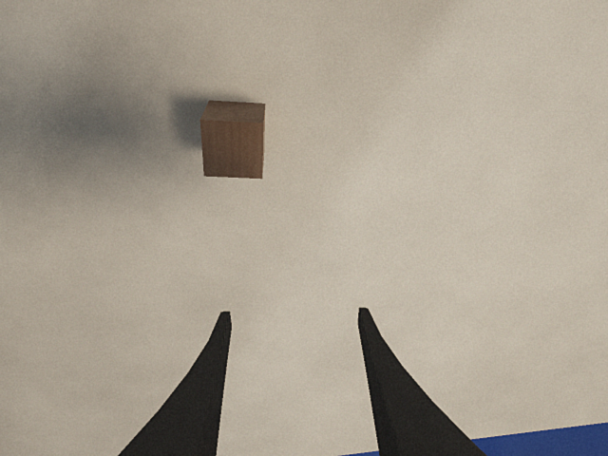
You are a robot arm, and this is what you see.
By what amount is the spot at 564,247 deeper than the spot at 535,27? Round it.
2 in
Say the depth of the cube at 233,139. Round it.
6 in
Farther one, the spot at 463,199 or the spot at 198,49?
the spot at 463,199
